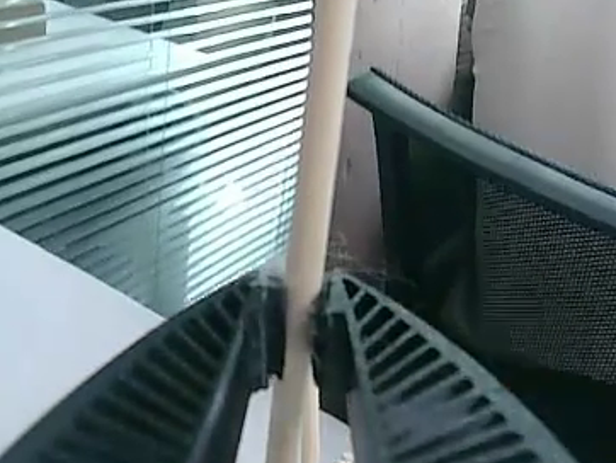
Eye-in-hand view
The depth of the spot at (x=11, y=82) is 0.854 m.
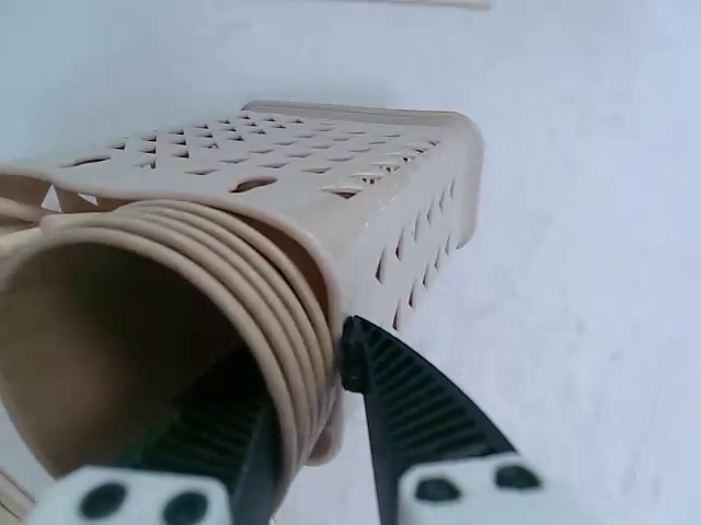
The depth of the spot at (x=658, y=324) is 0.318 m.
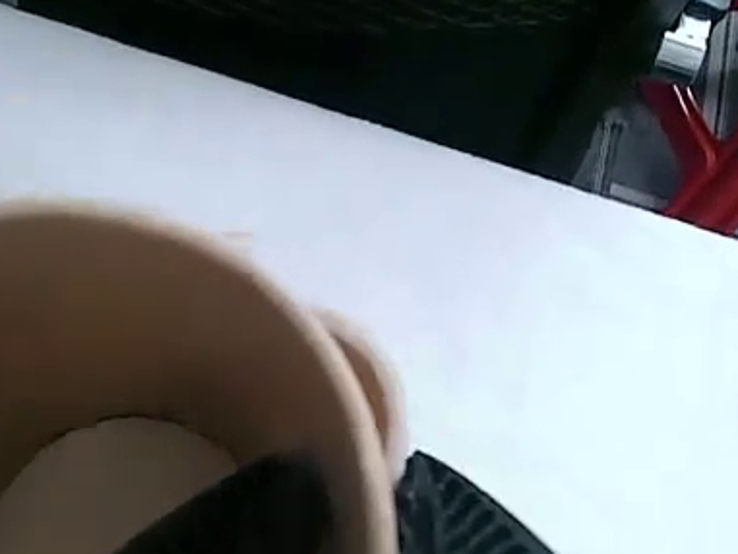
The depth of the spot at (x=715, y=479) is 0.298 m.
